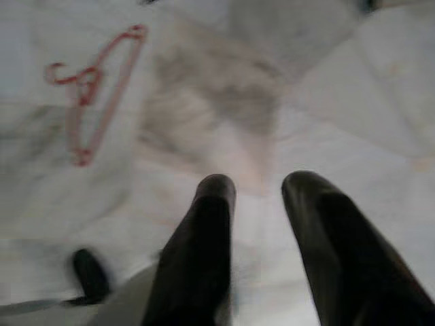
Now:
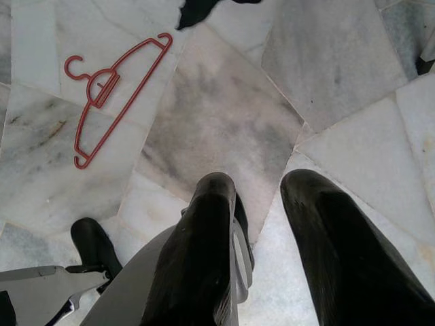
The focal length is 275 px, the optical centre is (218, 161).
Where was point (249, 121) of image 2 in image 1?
[233, 85]
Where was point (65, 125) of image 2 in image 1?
[60, 129]
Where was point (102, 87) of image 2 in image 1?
[90, 85]
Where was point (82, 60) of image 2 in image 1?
[63, 65]
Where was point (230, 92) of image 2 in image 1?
[208, 63]
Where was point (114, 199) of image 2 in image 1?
[122, 187]
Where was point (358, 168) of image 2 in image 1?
[341, 104]
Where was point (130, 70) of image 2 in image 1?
[112, 65]
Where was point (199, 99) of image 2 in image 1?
[182, 76]
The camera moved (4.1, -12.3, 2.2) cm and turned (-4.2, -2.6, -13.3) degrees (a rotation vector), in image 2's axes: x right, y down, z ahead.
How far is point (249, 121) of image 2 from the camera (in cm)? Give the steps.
In image 1: (233, 85)
Lens distortion: small
With the camera's turn undone = (233, 85) rotated by (4.2, 2.6, 13.3) degrees = (266, 70)
Disparity in y = 70 - 121 = -51 px
Pixels from centre = 70 - 161 = -91 px
Depth = (focal length * move down - pixels from centre * move ahead) / disparity = (275 * (-12.3) - (-91) * 2.2) / (-51) = (-3382.5 - (-200.2)) / (-51) = -3182.3 / (-51) = 62.4 cm
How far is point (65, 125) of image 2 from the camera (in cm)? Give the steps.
In image 1: (60, 129)
Lens distortion: small
With the camera's turn undone = (60, 129) rotated by (4.2, 2.6, 13.3) degrees = (87, 76)
Disparity in y = 76 - 125 = -49 px
Pixels from centre = 76 - 161 = -85 px
Depth = (focal length * move down - pixels from centre * move ahead) / disparity = (275 * (-12.3) - (-85) * 2.2) / (-49) = (-3382.5 - (-187)) / (-49) = -3195.5 / (-49) = 65.2 cm
